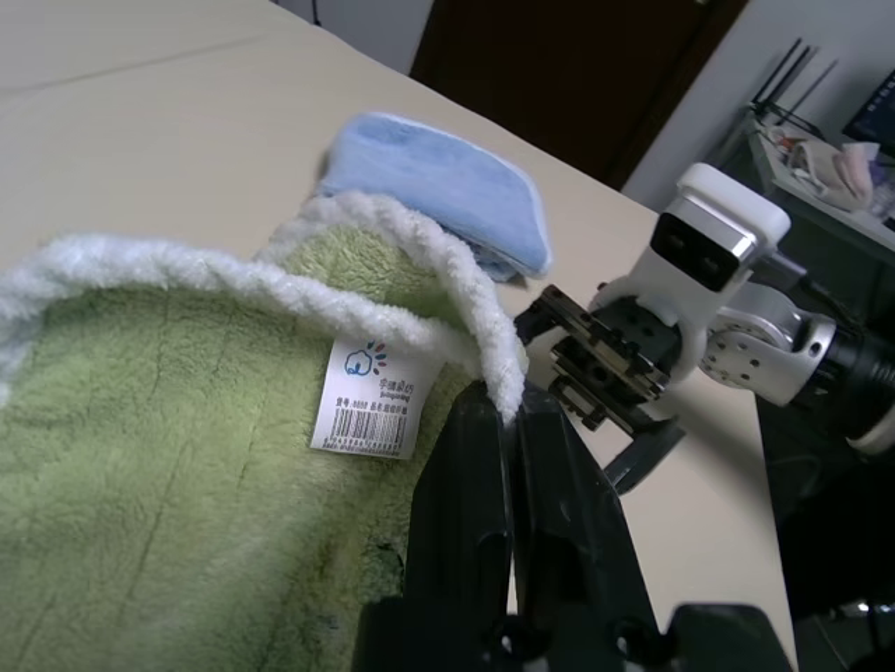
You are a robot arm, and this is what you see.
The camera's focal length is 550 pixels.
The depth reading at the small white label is 14.2cm.
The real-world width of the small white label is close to 2.6cm.
